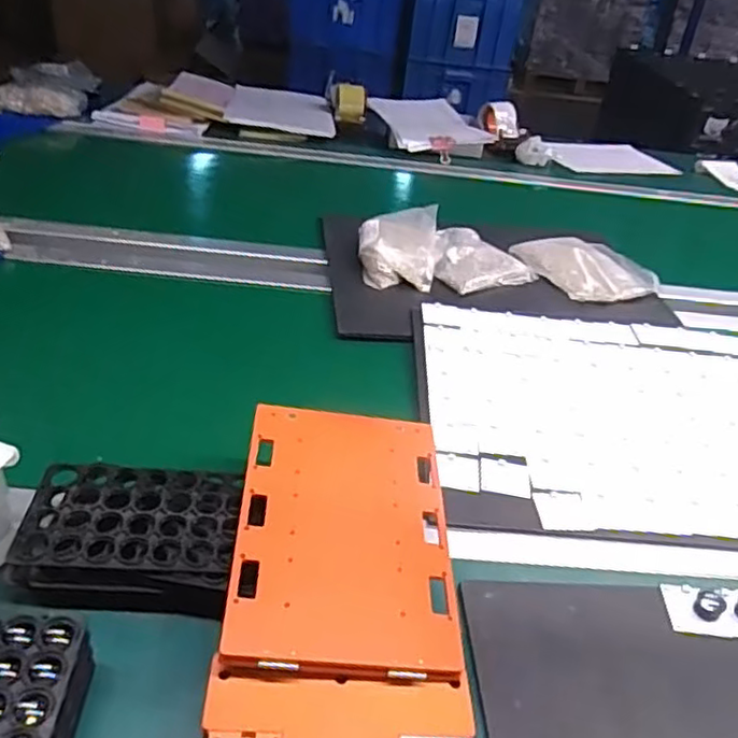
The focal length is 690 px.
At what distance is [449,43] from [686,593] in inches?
89.45

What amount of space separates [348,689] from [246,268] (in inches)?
25.33

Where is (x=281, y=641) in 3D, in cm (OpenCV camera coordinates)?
(-5.7, 17.7, 44.6)

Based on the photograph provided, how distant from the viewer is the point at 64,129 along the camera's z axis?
130.6cm

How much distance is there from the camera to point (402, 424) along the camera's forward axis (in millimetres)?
625

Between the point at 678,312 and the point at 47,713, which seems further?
the point at 678,312

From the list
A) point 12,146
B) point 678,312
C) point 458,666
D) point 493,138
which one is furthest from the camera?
point 493,138

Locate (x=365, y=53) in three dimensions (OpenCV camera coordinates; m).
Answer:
(-0.013, -1.116, 2.434)

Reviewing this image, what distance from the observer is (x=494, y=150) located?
1.464 meters

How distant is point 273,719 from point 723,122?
2614 mm

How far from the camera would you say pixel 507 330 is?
86.9cm

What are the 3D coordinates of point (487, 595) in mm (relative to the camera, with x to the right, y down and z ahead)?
(94, 180, 547)

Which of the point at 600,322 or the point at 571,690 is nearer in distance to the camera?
the point at 571,690

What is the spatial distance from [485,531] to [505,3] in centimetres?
227.2

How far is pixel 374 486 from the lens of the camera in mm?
561

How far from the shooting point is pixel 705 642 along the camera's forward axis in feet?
1.777

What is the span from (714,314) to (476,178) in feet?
2.078

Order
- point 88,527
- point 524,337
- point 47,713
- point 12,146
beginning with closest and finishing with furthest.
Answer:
point 47,713, point 88,527, point 524,337, point 12,146

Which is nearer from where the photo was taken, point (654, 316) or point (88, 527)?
point (88, 527)

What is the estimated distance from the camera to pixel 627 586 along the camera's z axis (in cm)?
57.5

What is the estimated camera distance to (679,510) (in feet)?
2.209

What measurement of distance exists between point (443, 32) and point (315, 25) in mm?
444

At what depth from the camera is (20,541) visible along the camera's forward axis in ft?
1.641
